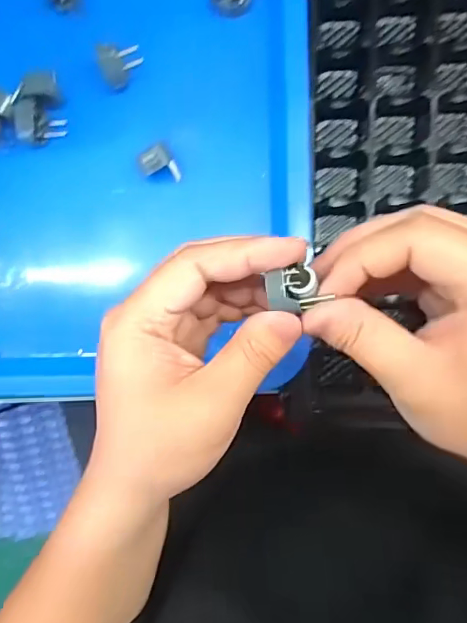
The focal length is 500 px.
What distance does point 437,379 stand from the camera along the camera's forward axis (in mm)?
202

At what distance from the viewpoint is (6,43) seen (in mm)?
362

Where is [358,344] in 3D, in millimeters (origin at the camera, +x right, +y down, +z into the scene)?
(52, 15, 214)

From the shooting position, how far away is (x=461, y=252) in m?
0.19

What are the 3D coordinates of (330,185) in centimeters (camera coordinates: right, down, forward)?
(6.6, -8.6, 35.9)

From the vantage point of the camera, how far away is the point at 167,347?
21.5cm

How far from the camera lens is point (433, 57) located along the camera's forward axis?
0.34 metres

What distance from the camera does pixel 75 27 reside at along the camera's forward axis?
0.37 metres

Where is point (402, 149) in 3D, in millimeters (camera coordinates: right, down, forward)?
(109, -103, 339)

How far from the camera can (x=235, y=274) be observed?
8.38 inches

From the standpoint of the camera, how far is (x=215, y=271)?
212 millimetres

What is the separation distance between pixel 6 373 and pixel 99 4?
0.28 m

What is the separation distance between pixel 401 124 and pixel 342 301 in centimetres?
19.5

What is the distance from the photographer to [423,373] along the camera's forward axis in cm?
20.3

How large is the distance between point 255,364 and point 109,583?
16.3 cm
